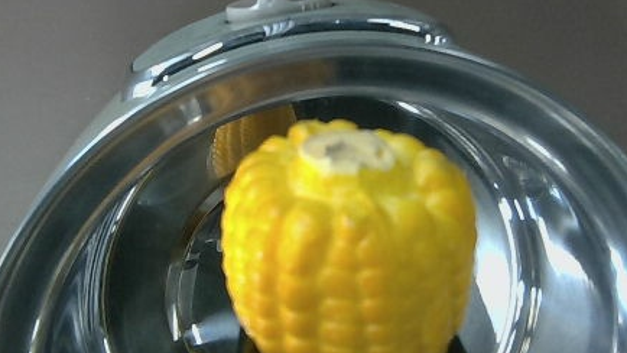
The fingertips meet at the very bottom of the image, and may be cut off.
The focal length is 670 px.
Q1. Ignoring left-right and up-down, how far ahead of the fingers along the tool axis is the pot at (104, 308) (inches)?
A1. That'd be 4.3 in.

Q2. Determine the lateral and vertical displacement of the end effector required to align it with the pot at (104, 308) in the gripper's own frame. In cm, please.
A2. To center the pot at (104, 308) on the tool axis, the gripper moves 8.8 cm to the left and 3.9 cm down.

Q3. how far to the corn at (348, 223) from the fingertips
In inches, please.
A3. It measures 2.3 in.

